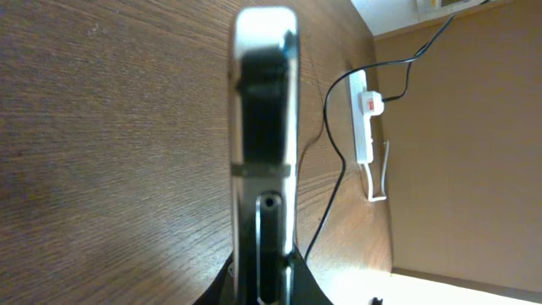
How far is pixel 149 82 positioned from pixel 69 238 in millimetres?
98

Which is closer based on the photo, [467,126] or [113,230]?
[113,230]

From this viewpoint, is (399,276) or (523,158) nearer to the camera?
(523,158)

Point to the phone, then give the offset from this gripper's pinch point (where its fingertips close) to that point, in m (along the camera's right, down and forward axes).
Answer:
(264,119), offset (0.000, -0.040, -0.040)

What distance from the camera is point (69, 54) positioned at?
5.34 inches

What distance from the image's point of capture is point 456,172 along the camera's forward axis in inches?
31.80

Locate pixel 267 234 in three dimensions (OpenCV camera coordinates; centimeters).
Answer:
(-0.1, 1.8, 6.2)

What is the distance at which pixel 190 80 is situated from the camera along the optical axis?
205 mm

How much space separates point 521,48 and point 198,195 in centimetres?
93.0

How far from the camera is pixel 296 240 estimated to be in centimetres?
33.0

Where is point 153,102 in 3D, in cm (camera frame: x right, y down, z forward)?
(-7.5, -3.3, 17.5)

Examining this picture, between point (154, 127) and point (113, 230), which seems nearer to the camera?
point (113, 230)

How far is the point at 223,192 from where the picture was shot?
226 millimetres

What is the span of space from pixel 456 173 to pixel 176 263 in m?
0.877

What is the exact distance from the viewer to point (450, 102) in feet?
2.649

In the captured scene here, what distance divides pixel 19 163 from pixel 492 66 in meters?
0.987

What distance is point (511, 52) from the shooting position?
0.728m

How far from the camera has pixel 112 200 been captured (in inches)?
5.84
